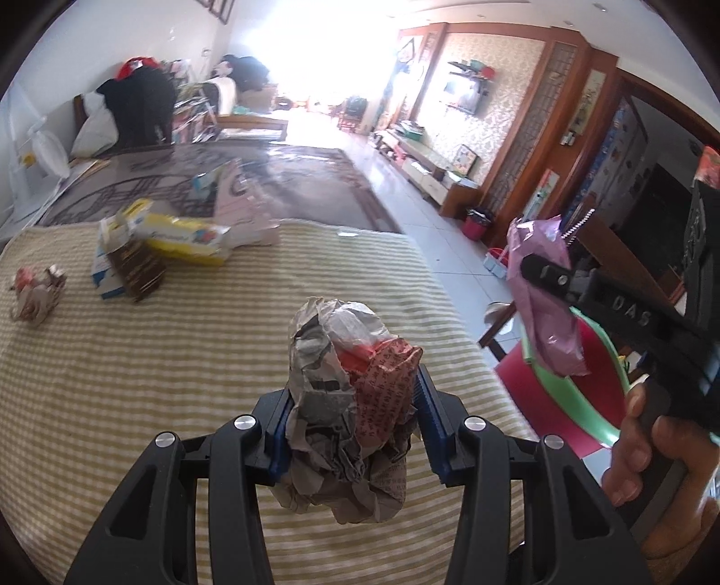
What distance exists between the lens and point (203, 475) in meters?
0.061

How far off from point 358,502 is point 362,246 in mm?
319

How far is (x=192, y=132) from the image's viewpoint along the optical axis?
42.98 inches

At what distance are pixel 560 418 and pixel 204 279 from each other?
1.307 ft

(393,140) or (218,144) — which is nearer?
(218,144)

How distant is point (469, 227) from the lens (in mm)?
2262

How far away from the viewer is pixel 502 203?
7.021 ft

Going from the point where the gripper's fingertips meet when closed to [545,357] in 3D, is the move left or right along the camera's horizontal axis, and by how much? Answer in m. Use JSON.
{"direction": "right", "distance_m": 0.114}

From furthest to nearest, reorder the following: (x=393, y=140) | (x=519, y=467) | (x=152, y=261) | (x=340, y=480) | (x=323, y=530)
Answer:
(x=393, y=140) > (x=152, y=261) > (x=323, y=530) > (x=340, y=480) > (x=519, y=467)

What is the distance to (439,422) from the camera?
0.078 m

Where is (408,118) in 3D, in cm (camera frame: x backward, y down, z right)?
(-334.1, -269.8, 70.5)

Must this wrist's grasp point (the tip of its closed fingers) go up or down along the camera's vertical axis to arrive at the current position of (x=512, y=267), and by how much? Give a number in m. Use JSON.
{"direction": "up", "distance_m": 0.060}

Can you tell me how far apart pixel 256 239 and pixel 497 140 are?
2775mm

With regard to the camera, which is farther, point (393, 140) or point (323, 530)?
point (393, 140)

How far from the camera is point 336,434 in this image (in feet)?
0.275

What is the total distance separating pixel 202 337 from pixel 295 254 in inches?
5.94

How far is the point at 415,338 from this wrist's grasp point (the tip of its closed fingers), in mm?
159

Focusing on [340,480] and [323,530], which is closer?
[340,480]

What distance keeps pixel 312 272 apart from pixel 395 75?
5057mm

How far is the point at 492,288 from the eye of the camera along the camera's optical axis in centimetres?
184.2

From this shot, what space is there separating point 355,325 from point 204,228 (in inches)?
8.34

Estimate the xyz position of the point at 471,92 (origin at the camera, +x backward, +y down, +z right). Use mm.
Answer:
(-2203, -2335, 1228)

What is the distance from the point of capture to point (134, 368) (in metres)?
0.167

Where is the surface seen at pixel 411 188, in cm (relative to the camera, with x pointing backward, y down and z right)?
(-280.1, -125.2, 56.1)

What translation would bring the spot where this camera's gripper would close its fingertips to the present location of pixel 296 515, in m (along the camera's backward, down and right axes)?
(-0.009, 0.104, -0.042)

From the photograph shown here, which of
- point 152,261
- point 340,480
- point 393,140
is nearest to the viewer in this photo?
point 340,480

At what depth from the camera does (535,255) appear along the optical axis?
151 mm
